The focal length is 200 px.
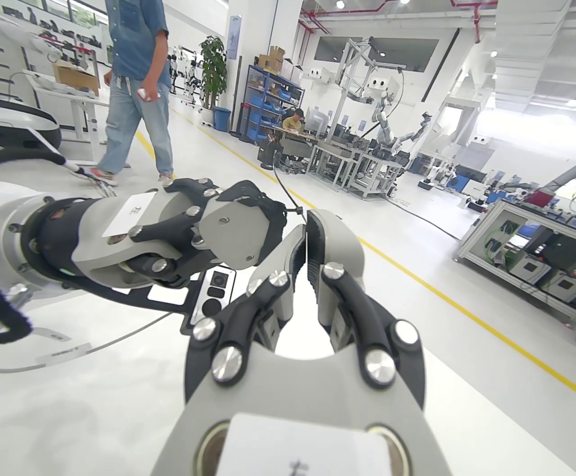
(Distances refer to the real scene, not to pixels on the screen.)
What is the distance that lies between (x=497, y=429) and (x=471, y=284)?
2484 millimetres

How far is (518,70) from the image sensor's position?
4.078 m

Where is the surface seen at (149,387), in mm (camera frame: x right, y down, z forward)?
(-208, 220, 267)

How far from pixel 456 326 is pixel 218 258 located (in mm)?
2105

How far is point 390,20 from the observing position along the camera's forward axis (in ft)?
16.838

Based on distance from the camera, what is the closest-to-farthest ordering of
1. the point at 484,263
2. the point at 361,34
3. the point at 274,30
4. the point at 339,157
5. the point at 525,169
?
the point at 484,263 < the point at 339,157 < the point at 274,30 < the point at 525,169 < the point at 361,34

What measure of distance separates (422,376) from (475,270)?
137.19 inches

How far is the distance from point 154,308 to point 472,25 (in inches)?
267.51

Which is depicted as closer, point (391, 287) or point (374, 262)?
point (391, 287)

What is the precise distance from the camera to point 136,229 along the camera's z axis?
0.113 m

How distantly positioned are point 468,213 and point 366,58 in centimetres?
446.3

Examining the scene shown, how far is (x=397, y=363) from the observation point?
6.2 cm

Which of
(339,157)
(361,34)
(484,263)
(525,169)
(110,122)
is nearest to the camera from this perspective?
(110,122)

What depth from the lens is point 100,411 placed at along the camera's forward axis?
0.235m

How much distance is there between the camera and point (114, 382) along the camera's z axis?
261 mm

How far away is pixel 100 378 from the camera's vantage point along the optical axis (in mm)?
260

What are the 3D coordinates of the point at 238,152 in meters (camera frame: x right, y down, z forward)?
(-1.306, -1.383, 3.932)

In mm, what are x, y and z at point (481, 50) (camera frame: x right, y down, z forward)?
(3990, -3886, 4534)

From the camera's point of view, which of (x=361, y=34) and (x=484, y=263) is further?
(x=361, y=34)

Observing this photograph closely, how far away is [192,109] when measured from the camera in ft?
17.995

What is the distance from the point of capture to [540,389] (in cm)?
132.0

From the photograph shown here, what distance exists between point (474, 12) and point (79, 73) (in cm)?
633.0

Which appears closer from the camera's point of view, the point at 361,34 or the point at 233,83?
the point at 233,83
